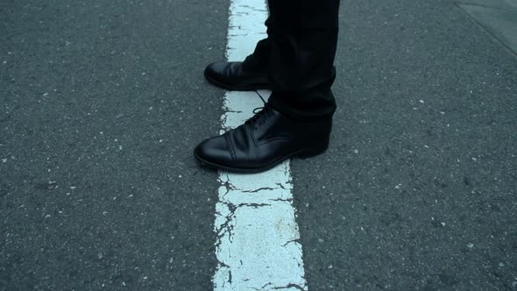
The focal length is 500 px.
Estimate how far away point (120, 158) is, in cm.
106.4
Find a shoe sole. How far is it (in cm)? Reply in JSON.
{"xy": [262, 169], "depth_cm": 105.6}
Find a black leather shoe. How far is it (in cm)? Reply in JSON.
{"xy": [264, 143], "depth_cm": 104.4}
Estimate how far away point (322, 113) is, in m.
1.027
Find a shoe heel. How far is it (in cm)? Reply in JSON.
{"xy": [311, 152], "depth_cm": 108.1}
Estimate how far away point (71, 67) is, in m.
1.294
